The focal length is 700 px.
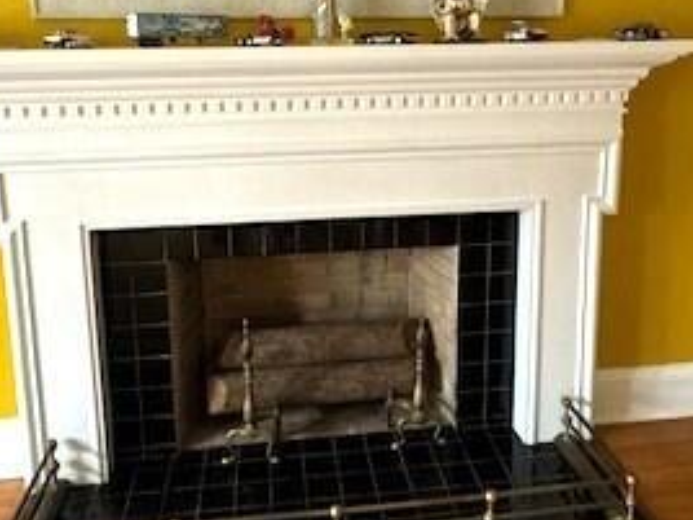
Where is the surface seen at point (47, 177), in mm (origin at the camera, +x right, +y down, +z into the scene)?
(-786, -229, 1822)

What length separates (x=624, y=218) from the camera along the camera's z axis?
2.19m

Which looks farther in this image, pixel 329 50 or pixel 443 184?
pixel 443 184

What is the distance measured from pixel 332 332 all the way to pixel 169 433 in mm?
570

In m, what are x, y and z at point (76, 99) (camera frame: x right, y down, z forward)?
(-0.68, -0.41, 1.71)

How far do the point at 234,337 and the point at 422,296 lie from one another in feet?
2.04

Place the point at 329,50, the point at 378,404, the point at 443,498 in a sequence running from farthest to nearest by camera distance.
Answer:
1. the point at 378,404
2. the point at 443,498
3. the point at 329,50

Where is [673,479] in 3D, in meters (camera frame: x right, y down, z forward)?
(0.94, 0.61, 2.16)

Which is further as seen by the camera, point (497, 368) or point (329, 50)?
point (497, 368)

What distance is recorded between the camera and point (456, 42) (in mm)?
1761

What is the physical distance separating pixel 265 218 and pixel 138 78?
51 cm

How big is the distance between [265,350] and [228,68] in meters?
0.96

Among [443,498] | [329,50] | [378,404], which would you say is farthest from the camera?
[378,404]

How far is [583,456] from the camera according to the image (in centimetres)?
219

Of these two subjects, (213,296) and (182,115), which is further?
(213,296)

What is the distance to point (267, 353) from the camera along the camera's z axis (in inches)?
89.8

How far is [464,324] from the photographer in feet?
7.30

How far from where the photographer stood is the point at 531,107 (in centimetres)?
190

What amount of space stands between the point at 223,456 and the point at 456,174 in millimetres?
1099

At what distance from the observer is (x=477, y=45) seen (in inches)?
68.1

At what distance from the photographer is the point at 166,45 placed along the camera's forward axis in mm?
1712

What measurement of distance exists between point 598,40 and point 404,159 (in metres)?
0.63

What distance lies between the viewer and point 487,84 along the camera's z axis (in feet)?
6.02
